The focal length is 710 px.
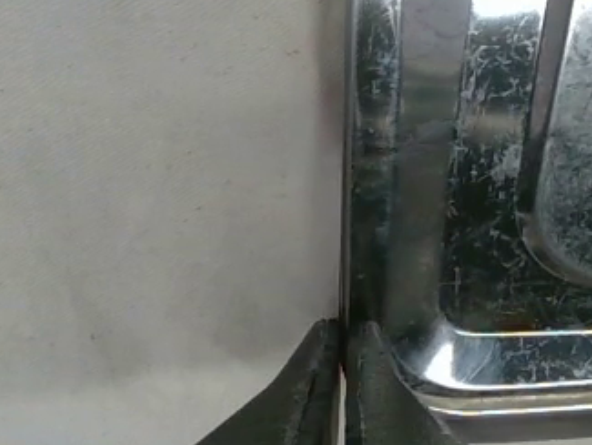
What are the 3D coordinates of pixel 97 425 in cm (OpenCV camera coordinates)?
(-4.5, 4.7, 17.1)

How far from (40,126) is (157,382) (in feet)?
0.209

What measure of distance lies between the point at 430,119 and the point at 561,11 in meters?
0.028

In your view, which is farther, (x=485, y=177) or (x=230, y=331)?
(x=230, y=331)

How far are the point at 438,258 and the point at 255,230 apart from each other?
3.5 cm

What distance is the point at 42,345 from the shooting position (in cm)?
15.7

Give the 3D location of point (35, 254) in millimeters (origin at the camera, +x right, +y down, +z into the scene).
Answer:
(-49, 6, 143)

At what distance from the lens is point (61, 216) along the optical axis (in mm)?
138

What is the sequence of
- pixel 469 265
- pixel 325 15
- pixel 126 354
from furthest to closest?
1. pixel 126 354
2. pixel 469 265
3. pixel 325 15

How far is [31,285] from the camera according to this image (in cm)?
14.8

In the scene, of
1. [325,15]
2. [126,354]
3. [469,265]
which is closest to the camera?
[325,15]

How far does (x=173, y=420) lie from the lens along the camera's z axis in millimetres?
170

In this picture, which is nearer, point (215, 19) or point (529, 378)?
point (215, 19)

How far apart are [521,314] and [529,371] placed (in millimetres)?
16

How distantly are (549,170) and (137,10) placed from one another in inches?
2.97

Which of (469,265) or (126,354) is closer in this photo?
(469,265)

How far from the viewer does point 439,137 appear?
12.2 cm

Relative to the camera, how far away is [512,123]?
0.393 feet

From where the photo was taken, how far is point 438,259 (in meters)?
0.135

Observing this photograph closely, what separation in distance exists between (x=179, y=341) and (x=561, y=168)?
8.7cm

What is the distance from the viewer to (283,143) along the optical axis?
0.421ft

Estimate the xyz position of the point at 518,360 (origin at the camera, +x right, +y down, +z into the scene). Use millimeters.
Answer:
(48, 30, 149)

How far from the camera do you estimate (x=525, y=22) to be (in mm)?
110
